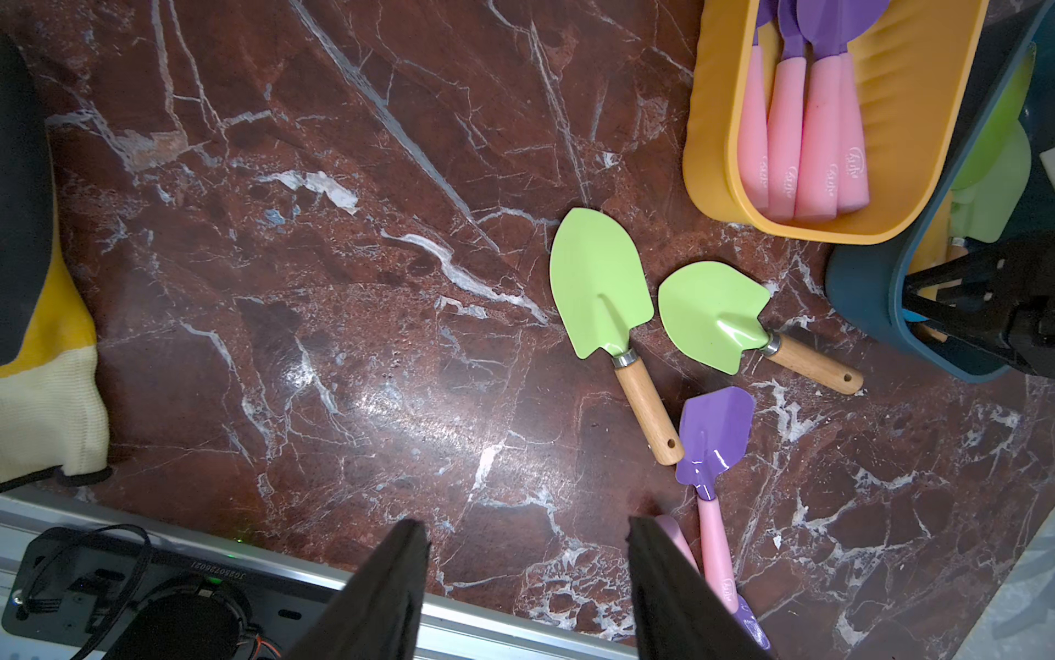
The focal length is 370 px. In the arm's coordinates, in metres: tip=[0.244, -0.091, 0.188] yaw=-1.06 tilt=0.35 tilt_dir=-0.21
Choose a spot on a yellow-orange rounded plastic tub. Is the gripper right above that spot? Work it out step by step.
Yellow-orange rounded plastic tub: pixel (914, 56)
Where the gripper would land: (466, 350)
Error right in the picture ≈ 0.306 m
Error up in the picture ≈ 0.185 m
Picture right, in the arm's axes = (cos(yaw), sin(yaw)) = (cos(-1.06), sin(-1.06)) = (0.489, -0.872)
Picture up, in the arm's axes = (-sin(yaw), cos(yaw)) = (0.872, 0.489)
Move = error right · picture right + error up · picture up = 0.306 · (0.489, -0.872) + 0.185 · (0.872, 0.489) = (0.311, -0.176) m
Target = tip + move = (0.244, -0.091) + (0.311, -0.176) = (0.555, -0.267) m
Distance to move = √(0.311² + (-0.176)²) = 0.357 m
Lined up (within 0.02 m)? 0.357 ≥ 0.02, so no
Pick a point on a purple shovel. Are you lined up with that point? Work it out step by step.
Purple shovel: pixel (716, 416)
Where the gripper would land: (466, 350)
Error right in the picture ≈ 0.201 m
Error up in the picture ≈ -0.061 m
Picture right, in the arm's axes = (cos(yaw), sin(yaw)) = (cos(-1.06), sin(-1.06)) = (0.489, -0.872)
Picture up, in the arm's axes = (-sin(yaw), cos(yaw)) = (0.872, 0.489)
Move = error right · picture right + error up · picture up = 0.201 · (0.489, -0.872) + (-0.061) · (0.872, 0.489) = (0.045, -0.205) m
Target = tip + move = (0.244, -0.091) + (0.045, -0.205) = (0.289, -0.296) m
Distance to move = √(0.045² + (-0.205)²) = 0.210 m
Lined up (within 0.02 m)? 0.210 ≥ 0.02, so no
